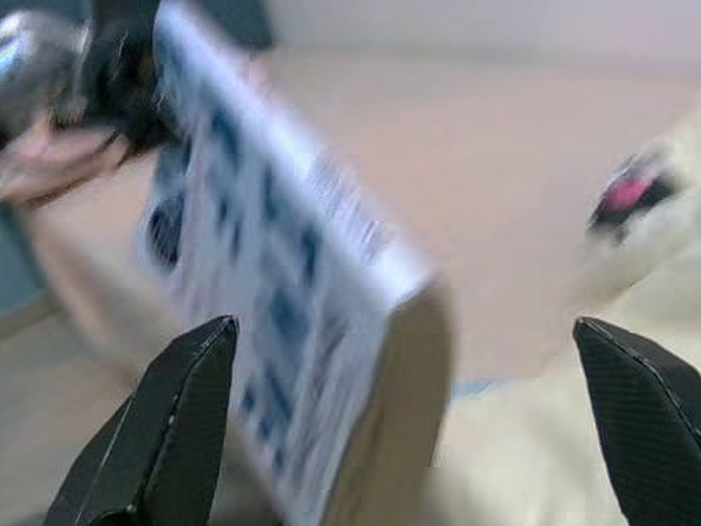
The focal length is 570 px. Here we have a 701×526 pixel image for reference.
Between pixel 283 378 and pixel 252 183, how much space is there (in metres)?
0.07

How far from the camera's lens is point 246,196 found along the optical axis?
8.63 inches

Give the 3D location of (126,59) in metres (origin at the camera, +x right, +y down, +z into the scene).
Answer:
(-0.120, -0.109, 0.302)

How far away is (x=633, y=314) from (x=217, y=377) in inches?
16.34

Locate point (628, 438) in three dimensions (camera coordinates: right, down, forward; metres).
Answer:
(0.046, 0.029, 0.092)

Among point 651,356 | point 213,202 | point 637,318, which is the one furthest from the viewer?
point 637,318

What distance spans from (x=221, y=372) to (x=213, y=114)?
16.1 cm

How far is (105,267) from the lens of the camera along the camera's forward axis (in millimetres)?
798

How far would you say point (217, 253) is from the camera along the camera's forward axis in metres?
0.25

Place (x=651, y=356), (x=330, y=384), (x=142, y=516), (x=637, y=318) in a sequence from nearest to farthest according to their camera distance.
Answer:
(x=142, y=516)
(x=651, y=356)
(x=330, y=384)
(x=637, y=318)

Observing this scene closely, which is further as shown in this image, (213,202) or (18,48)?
(18,48)

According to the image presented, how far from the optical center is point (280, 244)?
0.20 meters

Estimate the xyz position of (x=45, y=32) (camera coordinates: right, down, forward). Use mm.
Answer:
(-182, -138, 337)

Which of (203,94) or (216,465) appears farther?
(203,94)

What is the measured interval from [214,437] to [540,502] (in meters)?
0.28

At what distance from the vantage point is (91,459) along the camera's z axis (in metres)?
0.07

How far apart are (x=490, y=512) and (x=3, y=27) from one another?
1.364ft

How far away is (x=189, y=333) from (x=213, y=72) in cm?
16.5

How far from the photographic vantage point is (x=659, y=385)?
83 mm

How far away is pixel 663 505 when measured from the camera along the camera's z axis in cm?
8.0

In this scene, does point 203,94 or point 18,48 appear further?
point 18,48

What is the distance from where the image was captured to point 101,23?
0.29 metres

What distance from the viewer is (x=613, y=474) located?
98mm
